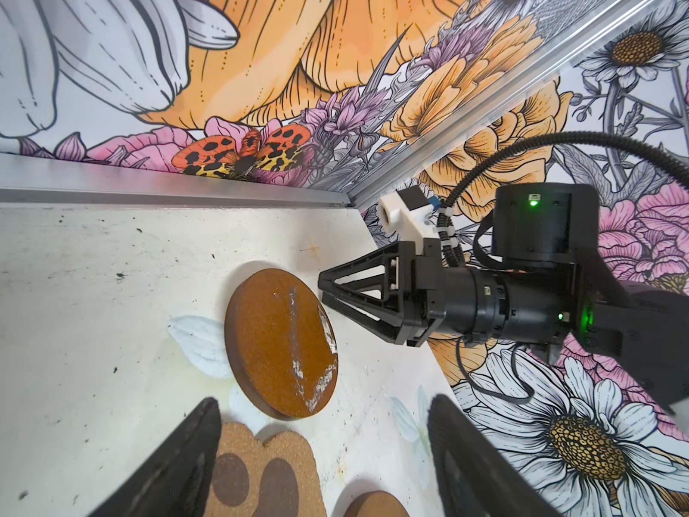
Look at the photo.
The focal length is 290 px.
If you stretched a string from the spot at x=531, y=73 straight to the spot at x=276, y=46, how long would it be? Roughly is fine. Don't use digits.
Answer:
forty-two centimetres
At what distance from the camera does the spot at x=153, y=165 appear? Roughly is fine. Don't use digits.
Answer:
twenty-two centimetres
How much further from the lens than the spot at x=473, y=481 is the spot at x=276, y=46? Roughly is fine. Don't use digits.
Answer:
eleven centimetres
Tell me the distance between the spot at x=153, y=165 and the spot at x=190, y=306. Roughly is fine. Don't use digits.
Answer:
twelve centimetres
If I'm looking through this camera, how far away is the spot at x=416, y=151? Roughly is fine. Don't use digits.
Answer:
fifty-one centimetres
